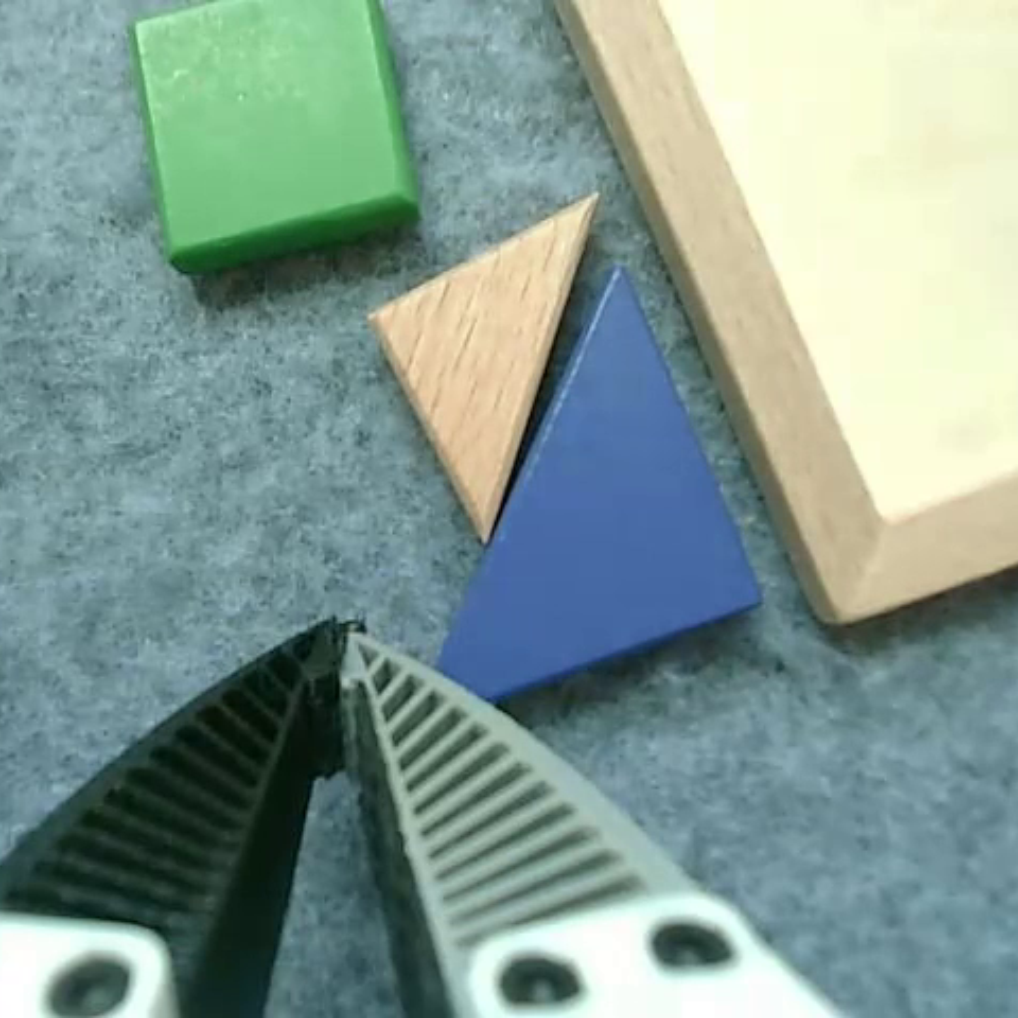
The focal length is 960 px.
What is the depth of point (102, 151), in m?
0.141
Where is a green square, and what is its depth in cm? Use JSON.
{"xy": [272, 126], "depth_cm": 12.9}
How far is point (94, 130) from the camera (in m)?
0.141
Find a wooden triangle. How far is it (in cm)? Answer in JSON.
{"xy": [486, 372], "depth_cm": 12.4}
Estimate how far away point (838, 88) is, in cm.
12.6
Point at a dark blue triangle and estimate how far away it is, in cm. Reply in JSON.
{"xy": [607, 522], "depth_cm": 12.0}
